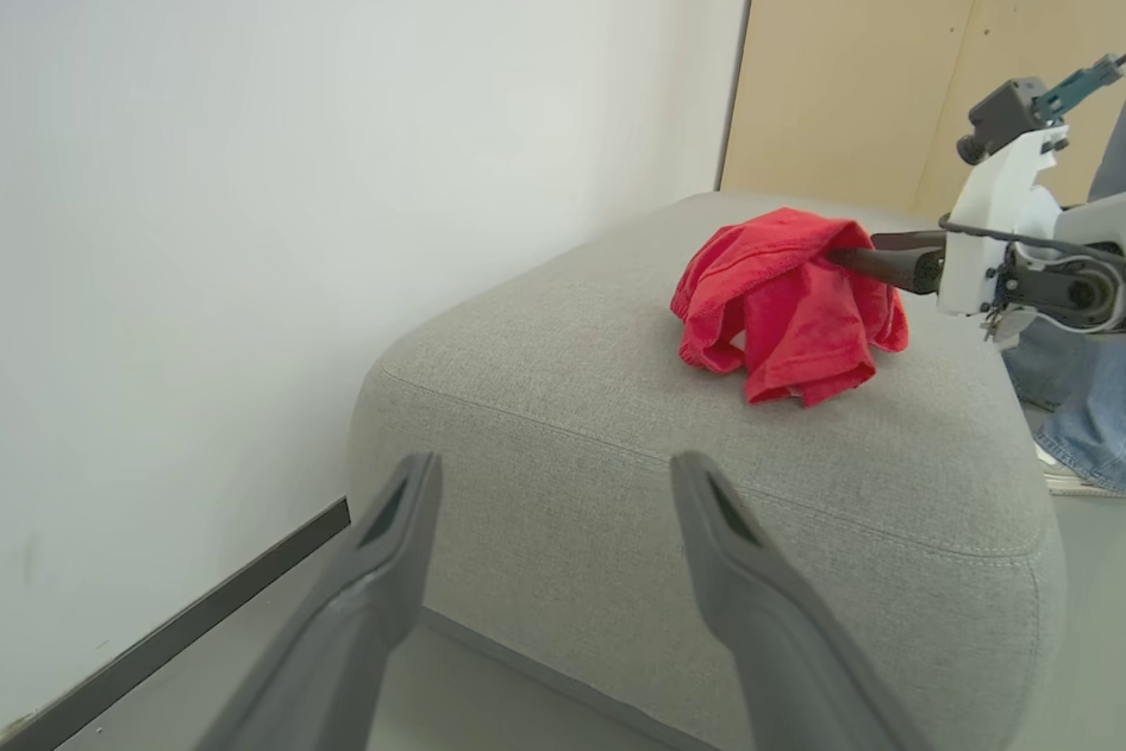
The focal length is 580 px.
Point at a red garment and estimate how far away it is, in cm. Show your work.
Pixel: (762, 287)
Endpoints: (745, 223), (821, 400)
Size in the image = √((821 - 745)² + (400 - 223)²) = 193 px
True size ≈ 14.1 cm
Distance = focal length × true size / size in the image = 580 × 14.1 / 193 = 42.4 cm
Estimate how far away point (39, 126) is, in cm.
40.6
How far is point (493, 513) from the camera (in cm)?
45.6
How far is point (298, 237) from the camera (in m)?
0.626
